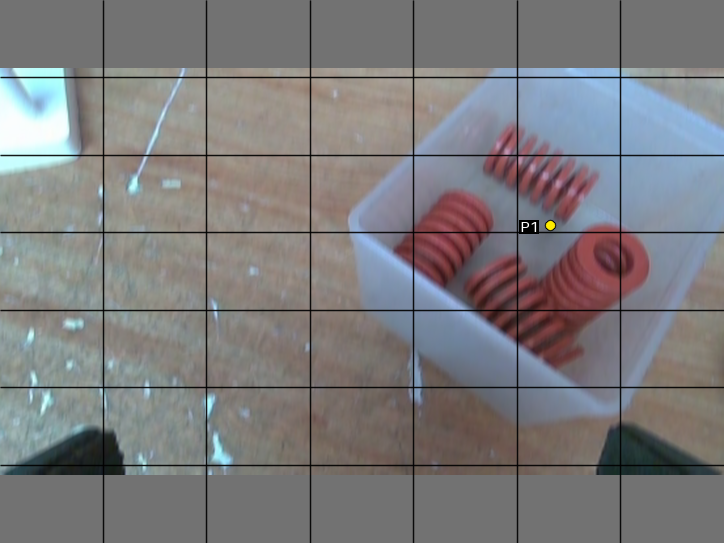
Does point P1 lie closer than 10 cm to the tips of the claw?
No
